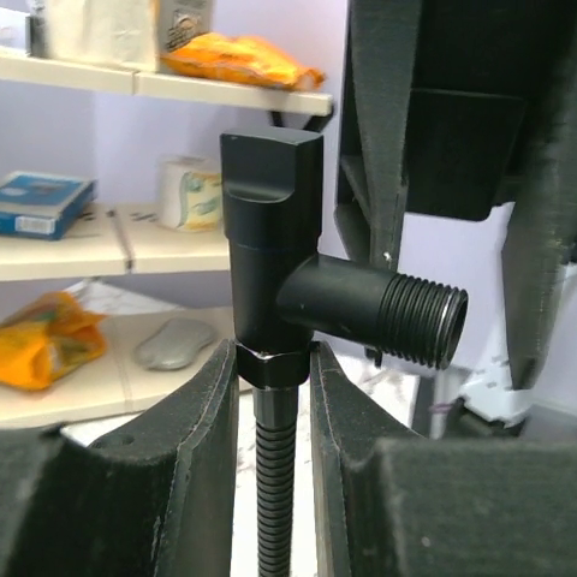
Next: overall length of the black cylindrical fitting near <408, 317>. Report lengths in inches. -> Approx. 1.8 inches.
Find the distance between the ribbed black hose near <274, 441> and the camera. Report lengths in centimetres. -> Approx. 14.1 centimetres.
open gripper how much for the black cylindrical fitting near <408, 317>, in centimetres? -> Approx. 1.9 centimetres.
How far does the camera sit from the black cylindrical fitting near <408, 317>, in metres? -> Approx. 0.109 metres.
